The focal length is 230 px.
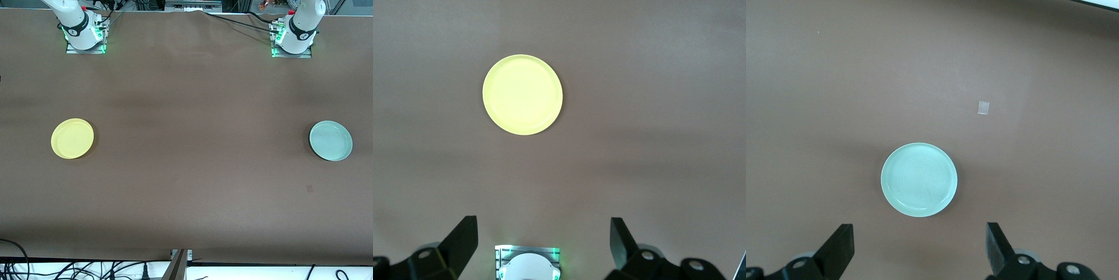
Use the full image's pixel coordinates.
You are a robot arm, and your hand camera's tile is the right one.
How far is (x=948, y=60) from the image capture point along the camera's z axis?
1.718ft

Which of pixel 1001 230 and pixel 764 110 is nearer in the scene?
pixel 1001 230

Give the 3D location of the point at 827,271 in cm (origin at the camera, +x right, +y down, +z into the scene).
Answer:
(-5.5, 6.6, 11.5)

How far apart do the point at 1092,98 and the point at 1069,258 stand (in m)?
0.408

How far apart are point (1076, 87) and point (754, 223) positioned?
869mm

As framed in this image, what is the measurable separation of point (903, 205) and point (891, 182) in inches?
2.46

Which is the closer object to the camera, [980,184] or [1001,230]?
[1001,230]

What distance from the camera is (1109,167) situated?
552 mm

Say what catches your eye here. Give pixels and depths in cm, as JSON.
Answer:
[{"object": "green plate", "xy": [919, 180], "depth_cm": 55.9}]

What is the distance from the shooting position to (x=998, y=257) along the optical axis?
11.9cm

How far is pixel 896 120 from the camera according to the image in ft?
1.777

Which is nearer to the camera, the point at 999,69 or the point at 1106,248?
the point at 999,69

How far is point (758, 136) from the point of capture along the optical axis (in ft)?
1.800

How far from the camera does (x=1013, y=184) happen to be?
21.99 inches

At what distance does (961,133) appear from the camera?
1.786ft

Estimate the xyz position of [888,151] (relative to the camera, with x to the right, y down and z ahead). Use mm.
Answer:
(-113, 23, 552)

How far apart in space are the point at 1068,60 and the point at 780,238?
0.839m

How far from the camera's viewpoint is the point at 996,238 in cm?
12.6
